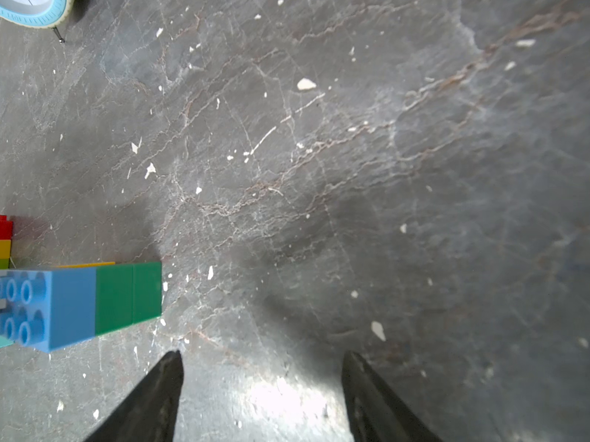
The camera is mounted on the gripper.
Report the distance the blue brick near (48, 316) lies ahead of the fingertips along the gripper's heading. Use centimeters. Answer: 1.5 cm
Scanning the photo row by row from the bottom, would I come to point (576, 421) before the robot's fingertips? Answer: yes
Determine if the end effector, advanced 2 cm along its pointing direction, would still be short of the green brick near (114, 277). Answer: yes
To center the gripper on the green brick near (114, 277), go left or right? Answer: left
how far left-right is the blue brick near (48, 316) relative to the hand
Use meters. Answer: left 0.094 m
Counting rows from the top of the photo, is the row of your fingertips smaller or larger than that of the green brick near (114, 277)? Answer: larger
